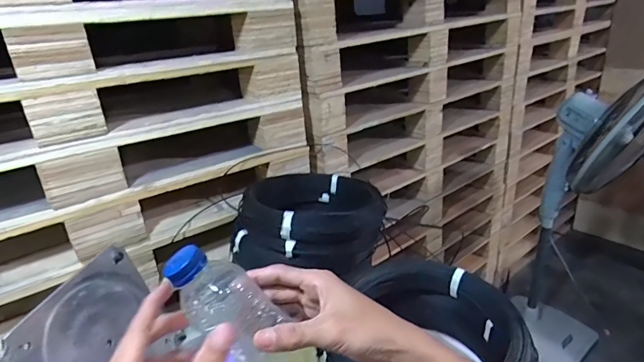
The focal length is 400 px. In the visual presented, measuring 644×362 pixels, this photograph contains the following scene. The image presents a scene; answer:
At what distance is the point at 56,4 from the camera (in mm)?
685

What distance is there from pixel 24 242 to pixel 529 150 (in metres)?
2.061

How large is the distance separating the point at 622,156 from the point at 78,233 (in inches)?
61.27

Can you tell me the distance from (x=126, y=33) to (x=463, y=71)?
116.9 centimetres

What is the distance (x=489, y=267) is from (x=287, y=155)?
1.425 m

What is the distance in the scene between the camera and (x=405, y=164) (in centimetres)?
146.6

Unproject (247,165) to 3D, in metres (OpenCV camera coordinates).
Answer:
(-0.186, -0.039, 0.984)

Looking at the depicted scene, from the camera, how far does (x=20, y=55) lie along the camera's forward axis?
67.6 centimetres

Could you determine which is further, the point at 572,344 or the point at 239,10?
the point at 572,344

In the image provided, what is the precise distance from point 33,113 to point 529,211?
213.1 centimetres

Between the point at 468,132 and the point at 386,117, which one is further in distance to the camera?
the point at 468,132

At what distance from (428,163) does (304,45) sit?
2.289 feet

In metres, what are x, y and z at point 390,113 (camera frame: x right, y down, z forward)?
(0.216, -0.215, 1.257)

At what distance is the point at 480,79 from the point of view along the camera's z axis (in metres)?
1.551

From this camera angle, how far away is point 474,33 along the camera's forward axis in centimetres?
153.5

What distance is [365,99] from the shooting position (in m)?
1.508

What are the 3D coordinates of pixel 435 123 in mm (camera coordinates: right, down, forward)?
(391, -196, 1364)

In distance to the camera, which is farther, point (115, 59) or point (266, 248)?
point (115, 59)

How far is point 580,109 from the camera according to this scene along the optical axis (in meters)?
1.287

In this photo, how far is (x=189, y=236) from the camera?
94.6 cm

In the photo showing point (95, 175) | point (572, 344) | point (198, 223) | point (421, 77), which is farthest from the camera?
point (572, 344)

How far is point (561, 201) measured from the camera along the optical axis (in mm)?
1486

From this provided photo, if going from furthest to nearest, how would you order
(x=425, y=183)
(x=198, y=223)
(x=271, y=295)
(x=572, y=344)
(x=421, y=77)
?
(x=572, y=344) > (x=425, y=183) > (x=421, y=77) > (x=198, y=223) > (x=271, y=295)
